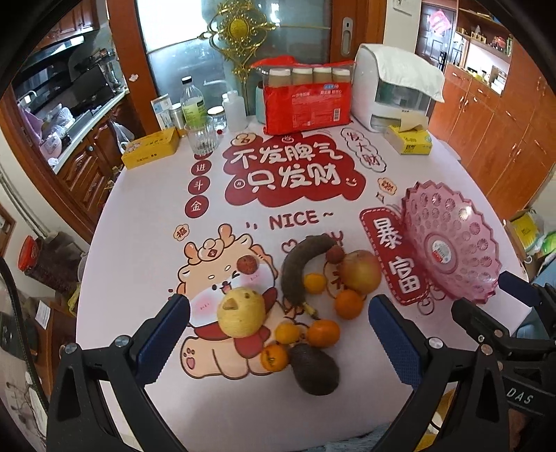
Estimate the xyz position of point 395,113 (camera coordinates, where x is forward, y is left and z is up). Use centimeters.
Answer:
(49.8, -36.2, 37.1)

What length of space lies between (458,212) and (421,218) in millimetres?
116

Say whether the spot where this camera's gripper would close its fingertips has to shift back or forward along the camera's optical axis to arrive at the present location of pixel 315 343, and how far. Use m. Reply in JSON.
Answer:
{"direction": "forward", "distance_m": 0.126}

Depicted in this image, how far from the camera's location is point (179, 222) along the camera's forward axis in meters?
0.41

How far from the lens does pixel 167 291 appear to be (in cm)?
33.0

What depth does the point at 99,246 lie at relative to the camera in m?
0.39

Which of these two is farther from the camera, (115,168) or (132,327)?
(115,168)

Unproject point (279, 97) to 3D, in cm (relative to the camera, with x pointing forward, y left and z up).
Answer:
(46.6, -0.8, 35.5)

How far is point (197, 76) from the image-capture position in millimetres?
523

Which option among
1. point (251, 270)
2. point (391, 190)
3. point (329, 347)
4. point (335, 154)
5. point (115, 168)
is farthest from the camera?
point (115, 168)

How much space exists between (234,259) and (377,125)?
23.23 inches

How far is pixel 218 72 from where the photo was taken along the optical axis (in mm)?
529

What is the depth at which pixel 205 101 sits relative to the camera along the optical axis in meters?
0.55

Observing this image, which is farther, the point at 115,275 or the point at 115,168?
the point at 115,168

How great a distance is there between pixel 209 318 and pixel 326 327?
0.18 metres

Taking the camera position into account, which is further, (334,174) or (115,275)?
(334,174)

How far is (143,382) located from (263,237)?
0.33 meters

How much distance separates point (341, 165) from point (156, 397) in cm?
61.4

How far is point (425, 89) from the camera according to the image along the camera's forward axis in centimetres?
40.9

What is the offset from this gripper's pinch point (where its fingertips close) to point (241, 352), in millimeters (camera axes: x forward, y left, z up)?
(147, 51, -135)

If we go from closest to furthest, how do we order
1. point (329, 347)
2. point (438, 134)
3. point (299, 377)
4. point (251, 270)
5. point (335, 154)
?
point (299, 377)
point (329, 347)
point (251, 270)
point (335, 154)
point (438, 134)

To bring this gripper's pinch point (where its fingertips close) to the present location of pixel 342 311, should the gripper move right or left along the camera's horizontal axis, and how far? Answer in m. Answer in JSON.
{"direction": "right", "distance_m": 0.093}

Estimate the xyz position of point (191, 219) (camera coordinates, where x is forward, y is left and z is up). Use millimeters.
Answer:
(412, 174, 32)

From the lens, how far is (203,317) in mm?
306

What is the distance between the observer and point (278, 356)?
0.24 metres

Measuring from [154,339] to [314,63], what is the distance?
0.81 m

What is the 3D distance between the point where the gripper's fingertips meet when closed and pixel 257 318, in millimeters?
154
